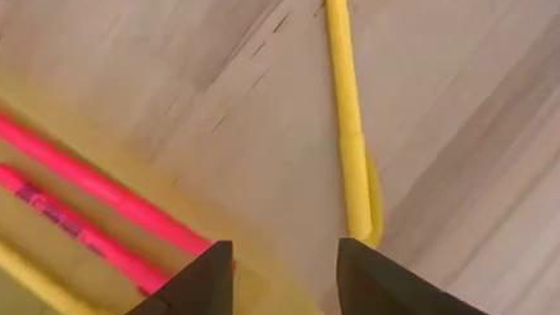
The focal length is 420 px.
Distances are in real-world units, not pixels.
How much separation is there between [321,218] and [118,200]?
9.9 centimetres

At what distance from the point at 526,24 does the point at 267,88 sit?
0.13 m

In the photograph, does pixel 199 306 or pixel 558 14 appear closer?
pixel 199 306

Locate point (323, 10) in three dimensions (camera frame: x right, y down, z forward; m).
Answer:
(0.020, -0.068, 0.199)

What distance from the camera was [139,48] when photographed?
0.618ft

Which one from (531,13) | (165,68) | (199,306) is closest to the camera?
(199,306)

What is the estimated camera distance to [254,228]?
0.20 m

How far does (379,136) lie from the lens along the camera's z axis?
210 millimetres

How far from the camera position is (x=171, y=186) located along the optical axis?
0.20 metres

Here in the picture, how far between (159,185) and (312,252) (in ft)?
0.28

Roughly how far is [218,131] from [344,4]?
0.08 metres

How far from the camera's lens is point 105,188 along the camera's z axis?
186 millimetres

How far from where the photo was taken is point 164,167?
0.641 feet

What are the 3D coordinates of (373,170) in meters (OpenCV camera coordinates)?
(0.046, 0.007, 0.211)

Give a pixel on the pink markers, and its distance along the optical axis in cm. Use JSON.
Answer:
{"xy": [86, 183], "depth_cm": 18.4}

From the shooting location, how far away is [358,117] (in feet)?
0.66

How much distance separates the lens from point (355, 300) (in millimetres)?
91

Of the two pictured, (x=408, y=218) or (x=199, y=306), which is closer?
(x=199, y=306)
